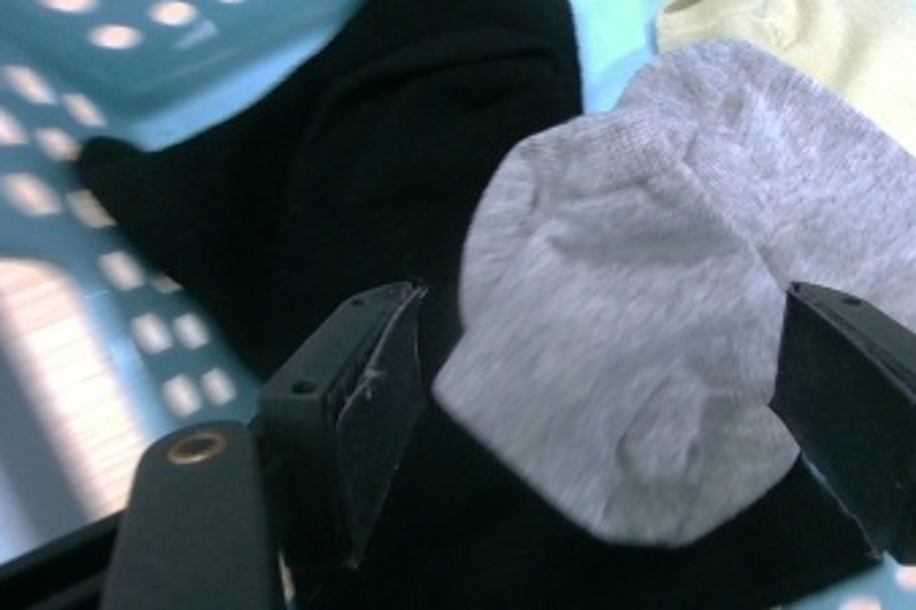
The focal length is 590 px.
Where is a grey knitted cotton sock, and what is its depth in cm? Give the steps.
Position in the image: (716, 193)
Edges: (589, 530), (910, 156)
Size in pixels = sqrt((910 - 589)**2 + (530 - 156)**2) = 493 px
Physical size ~ 13.7 cm
Depth = focal length * physical size / size in pixels = 590 * 13.7 / 493 = 16.4 cm
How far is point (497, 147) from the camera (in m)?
0.15
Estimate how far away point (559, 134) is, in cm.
14.7
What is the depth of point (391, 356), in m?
0.09
